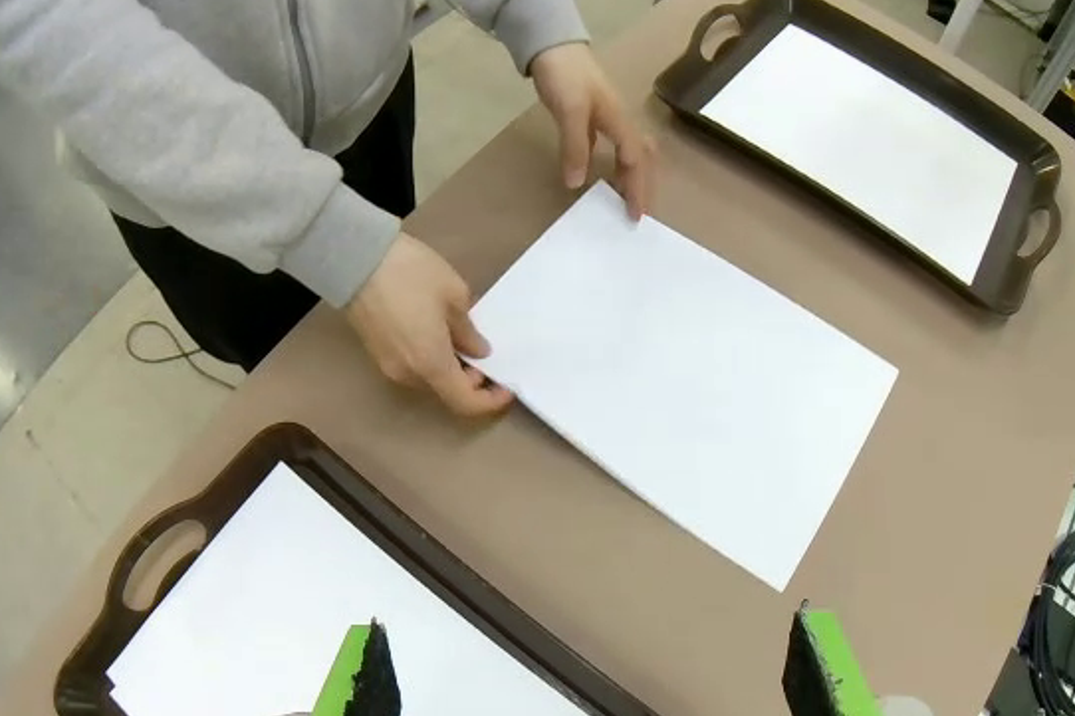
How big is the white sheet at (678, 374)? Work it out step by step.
Real size: about 30.7 cm
Edges: (514, 266), (842, 483)
Apparent size = sqrt((842 - 514)^2 + (483 - 266)^2) = 393 px
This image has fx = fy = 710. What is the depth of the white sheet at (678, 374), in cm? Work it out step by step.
Depth = focal length * real size / apparent size = 710 * 30.7 / 393 = 55.5 cm
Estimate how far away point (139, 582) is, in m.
0.44
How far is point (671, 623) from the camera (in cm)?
47.0
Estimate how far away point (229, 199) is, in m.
0.38
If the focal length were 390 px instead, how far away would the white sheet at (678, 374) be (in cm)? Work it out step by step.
Depth = focal length * real size / apparent size = 390 * 30.7 / 393 = 30.5 cm
